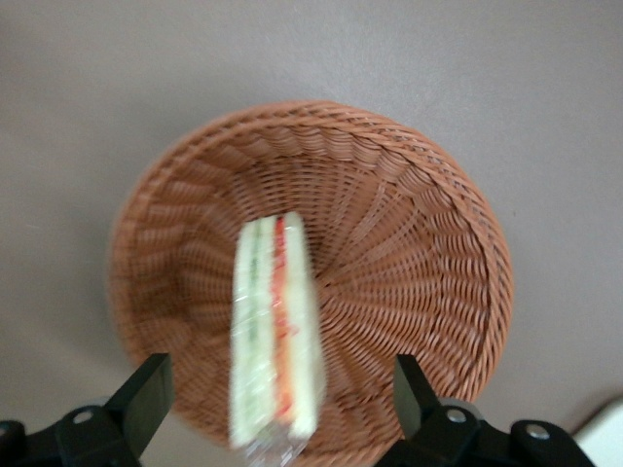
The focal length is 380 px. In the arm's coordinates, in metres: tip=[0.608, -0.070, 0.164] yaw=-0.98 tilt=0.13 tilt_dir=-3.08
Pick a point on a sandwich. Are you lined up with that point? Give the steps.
Sandwich: pixel (275, 331)
Spot straight below the gripper: (304, 276)
Error right in the image: about -0.017 m
Error up in the image: about -0.026 m
Image right, in the arm's axes = (cos(yaw), sin(yaw)) = (cos(-0.98), sin(-0.98)) = (0.557, -0.830)
Image up, in the arm's axes = (-sin(yaw), cos(yaw)) = (0.830, 0.557)
Move = error right * image right + error up * image up = -0.017 * (0.557, -0.830) + (-0.026) * (0.830, 0.557) = (-0.031, 0.000) m
Target = tip + move = (0.608, -0.070) + (-0.031, 0.000) = (0.577, -0.070) m
Length of the move = sqrt((-0.031)^2 + 0.000^2) = 0.031 m
Lined up (within 0.02 m)? 0.031 >= 0.02, so no
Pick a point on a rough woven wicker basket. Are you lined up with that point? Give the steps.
Rough woven wicker basket: pixel (389, 242)
Spot straight below the gripper: (304, 276)
Error right in the image: about 0.062 m
Error up in the image: about 0.010 m
Image right, in the arm's axes = (cos(yaw), sin(yaw)) = (cos(-0.98), sin(-0.98)) = (0.557, -0.830)
Image up, in the arm's axes = (-sin(yaw), cos(yaw)) = (0.830, 0.557)
Move = error right * image right + error up * image up = 0.062 * (0.557, -0.830) + 0.010 * (0.830, 0.557) = (0.043, -0.046) m
Target = tip + move = (0.608, -0.070) + (0.043, -0.046) = (0.651, -0.116) m
Length of the move = sqrt(0.043^2 + (-0.046)^2) = 0.063 m
Lined up (within 0.02 m)? 0.063 >= 0.02, so no
